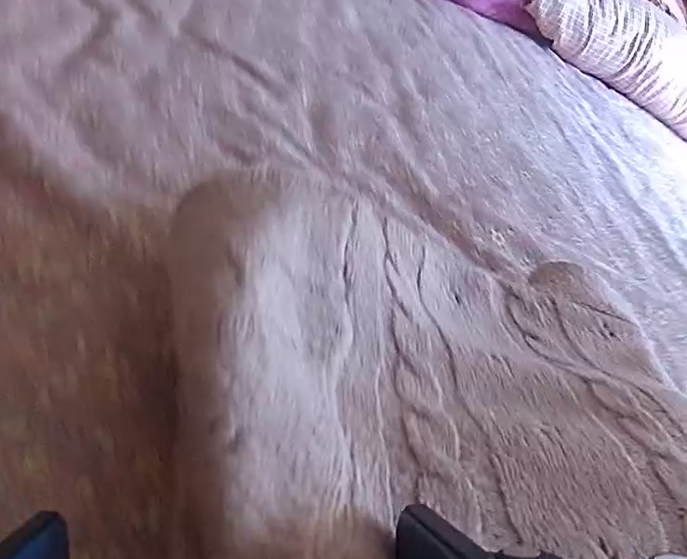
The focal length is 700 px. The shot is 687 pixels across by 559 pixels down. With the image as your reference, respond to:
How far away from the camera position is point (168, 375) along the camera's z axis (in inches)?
8.74

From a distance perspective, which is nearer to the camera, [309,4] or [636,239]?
[636,239]

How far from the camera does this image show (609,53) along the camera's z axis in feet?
3.769

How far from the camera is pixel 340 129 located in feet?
1.516

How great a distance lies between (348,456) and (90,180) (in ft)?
0.631

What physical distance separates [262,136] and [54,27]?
0.570 ft

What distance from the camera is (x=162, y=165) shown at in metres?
0.330

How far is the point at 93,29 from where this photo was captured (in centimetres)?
44.8

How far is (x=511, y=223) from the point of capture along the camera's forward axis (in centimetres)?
45.5

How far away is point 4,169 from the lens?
0.894ft

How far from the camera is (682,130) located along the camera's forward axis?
1260 mm

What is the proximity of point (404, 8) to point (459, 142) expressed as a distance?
42.7cm

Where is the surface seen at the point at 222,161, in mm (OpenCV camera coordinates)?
(-62, -63, 358)

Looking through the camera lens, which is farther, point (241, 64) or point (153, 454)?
point (241, 64)

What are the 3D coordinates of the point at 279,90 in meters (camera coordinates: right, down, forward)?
(-0.042, -0.133, 0.475)

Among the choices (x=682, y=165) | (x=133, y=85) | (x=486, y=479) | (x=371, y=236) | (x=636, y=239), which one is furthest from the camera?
(x=682, y=165)

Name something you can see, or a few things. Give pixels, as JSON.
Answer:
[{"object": "pale pink cable-knit sweater", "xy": [316, 360]}]
